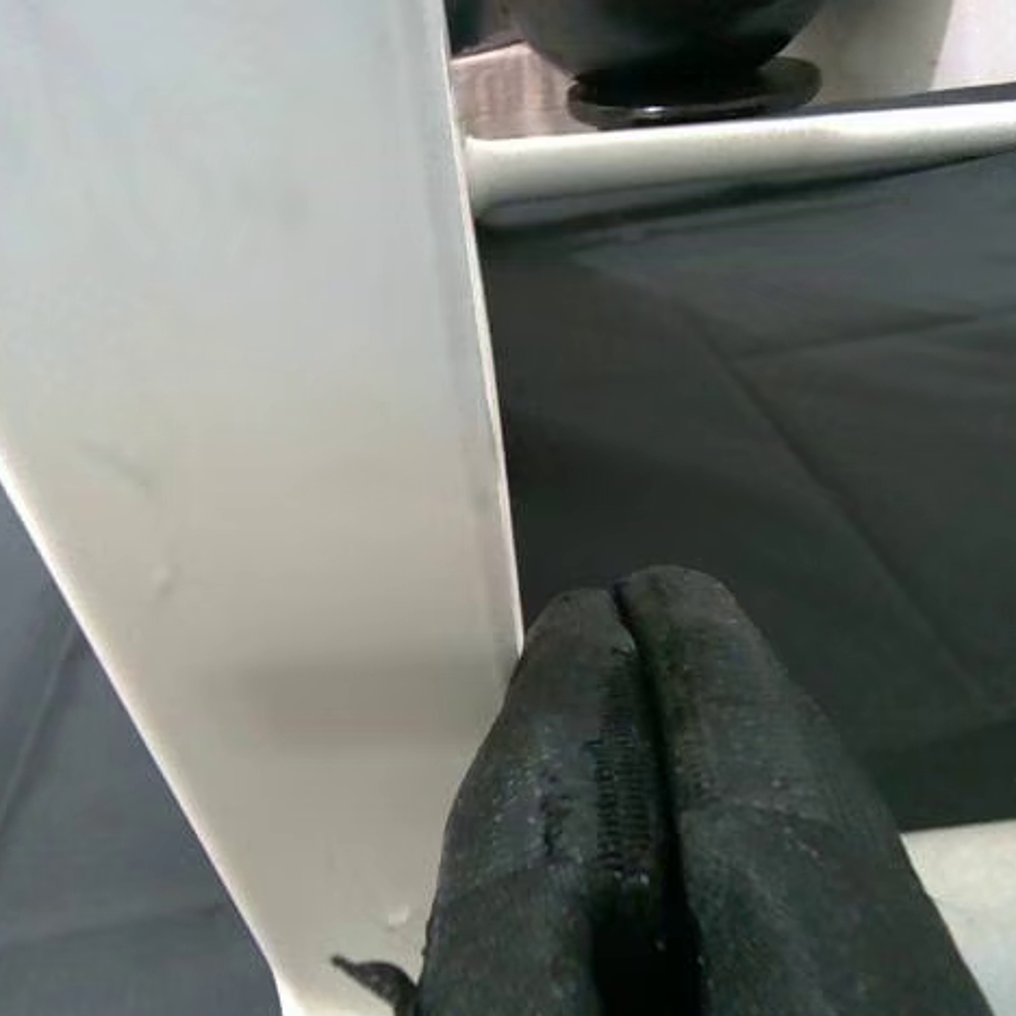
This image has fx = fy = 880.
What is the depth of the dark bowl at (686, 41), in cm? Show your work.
True size ≈ 30.3 cm
Edge pixels: (528, 41), (789, 41)
Size in the image = 789 - 528 = 261 px
Depth = focal length · true size / size in the image = 880 · 30.3 / 261 = 102.2 cm
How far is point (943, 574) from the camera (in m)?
0.259
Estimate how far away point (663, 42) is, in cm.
90.6
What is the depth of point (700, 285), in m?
0.452
